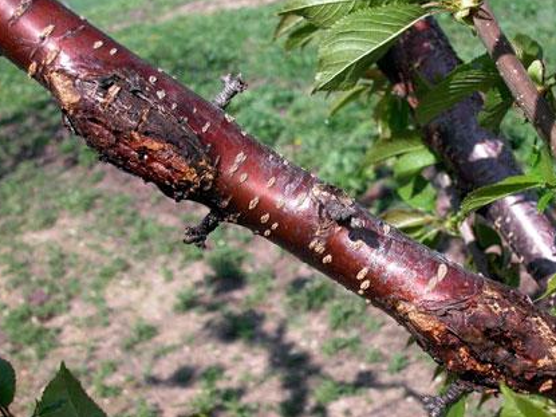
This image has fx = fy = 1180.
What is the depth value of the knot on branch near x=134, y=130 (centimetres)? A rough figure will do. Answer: Looks like 50 centimetres.
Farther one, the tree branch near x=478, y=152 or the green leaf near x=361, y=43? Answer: The tree branch lies farther out.
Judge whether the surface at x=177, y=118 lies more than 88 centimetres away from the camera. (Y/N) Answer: N
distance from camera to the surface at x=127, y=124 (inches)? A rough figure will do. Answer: It's 20 inches away.
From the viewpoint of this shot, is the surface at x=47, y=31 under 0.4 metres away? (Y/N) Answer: N
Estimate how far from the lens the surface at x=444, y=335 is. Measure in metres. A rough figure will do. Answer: 0.53 metres from the camera.
